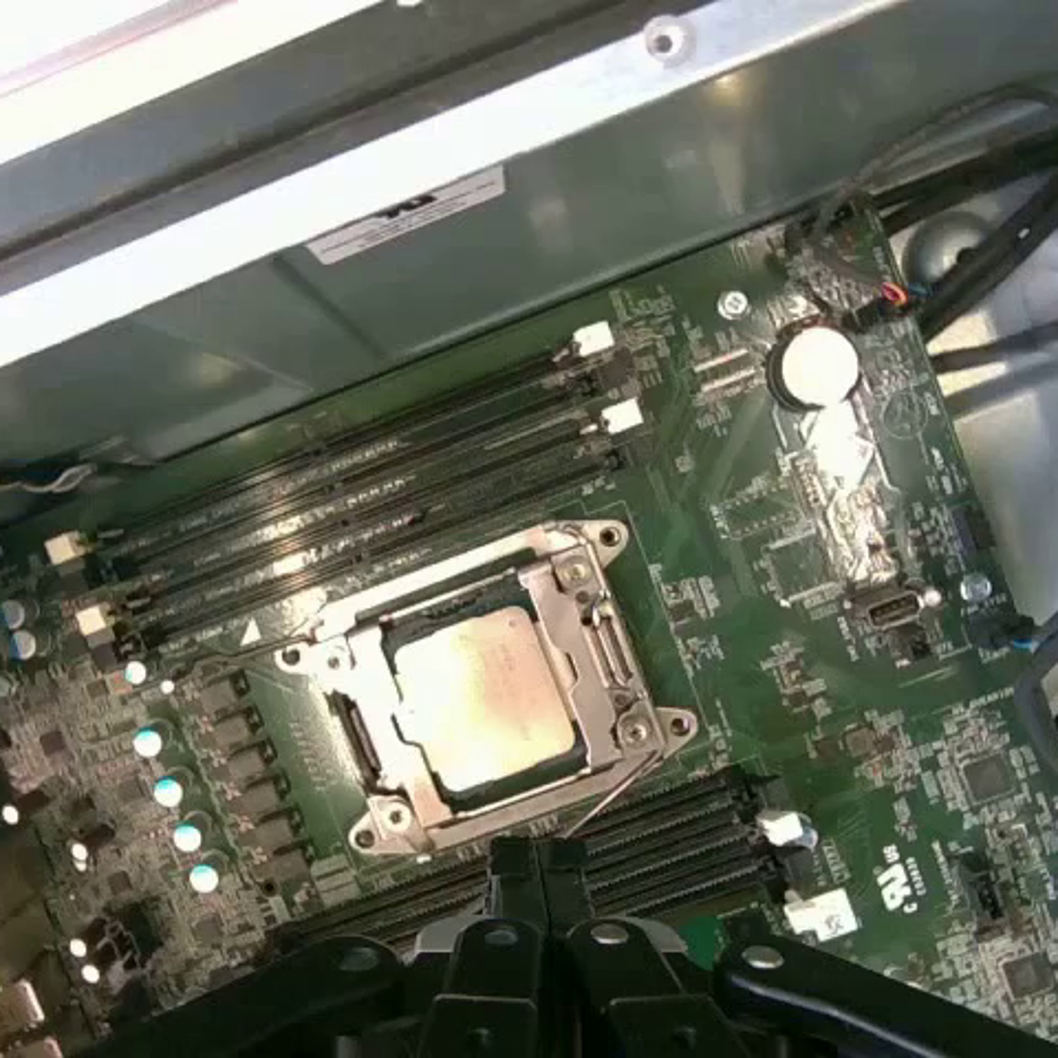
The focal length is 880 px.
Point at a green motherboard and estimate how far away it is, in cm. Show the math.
Pixel: (781, 545)
Endpoints: (49, 921), (985, 629)
Apparent size = √((985 − 49)² + (921 − 629)²) = 980 px
Actual size ≈ 27.8 cm
Depth = focal length × actual size ÷ apparent size = 880 × 27.8 ÷ 980 = 25.0 cm
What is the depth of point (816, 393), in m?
0.228
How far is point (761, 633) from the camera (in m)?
0.239
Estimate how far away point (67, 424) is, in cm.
18.6
